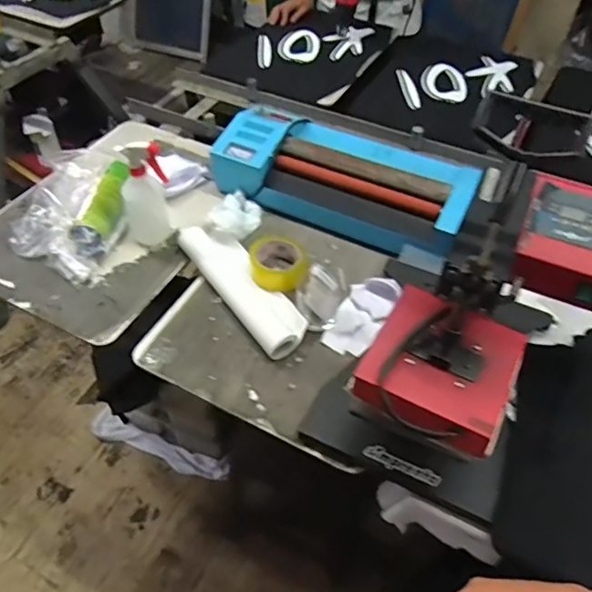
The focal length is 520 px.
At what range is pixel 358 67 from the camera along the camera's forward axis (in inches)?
57.91

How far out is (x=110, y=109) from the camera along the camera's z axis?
1861 millimetres

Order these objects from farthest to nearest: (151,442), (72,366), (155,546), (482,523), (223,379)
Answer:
(72,366), (151,442), (155,546), (223,379), (482,523)

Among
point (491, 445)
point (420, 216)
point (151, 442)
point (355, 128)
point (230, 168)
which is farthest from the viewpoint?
point (151, 442)

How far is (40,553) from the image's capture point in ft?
4.479

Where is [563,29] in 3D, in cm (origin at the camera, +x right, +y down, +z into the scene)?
(119.8, -119.5, 230.4)

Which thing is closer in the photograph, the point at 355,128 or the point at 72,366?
the point at 355,128

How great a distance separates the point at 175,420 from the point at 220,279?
0.681 m

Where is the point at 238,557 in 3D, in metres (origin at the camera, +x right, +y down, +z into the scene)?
(-0.145, 0.659, 1.345)

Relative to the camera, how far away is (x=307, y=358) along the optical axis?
2.767ft

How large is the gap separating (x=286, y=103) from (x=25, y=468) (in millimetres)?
1243

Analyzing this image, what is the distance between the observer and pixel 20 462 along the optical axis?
1.520m

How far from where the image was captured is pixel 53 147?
1962mm

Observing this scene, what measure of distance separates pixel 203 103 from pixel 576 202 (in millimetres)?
1057

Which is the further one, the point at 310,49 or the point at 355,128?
the point at 310,49

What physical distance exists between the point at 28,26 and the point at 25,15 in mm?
83

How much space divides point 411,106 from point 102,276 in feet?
2.981

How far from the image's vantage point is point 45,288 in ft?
3.053

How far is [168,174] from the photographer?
109.2 centimetres

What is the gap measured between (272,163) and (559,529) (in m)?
0.741

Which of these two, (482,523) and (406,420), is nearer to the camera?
(406,420)

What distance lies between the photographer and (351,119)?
4.158 feet

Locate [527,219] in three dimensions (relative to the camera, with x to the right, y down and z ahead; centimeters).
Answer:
(28.5, -9.5, 64.1)
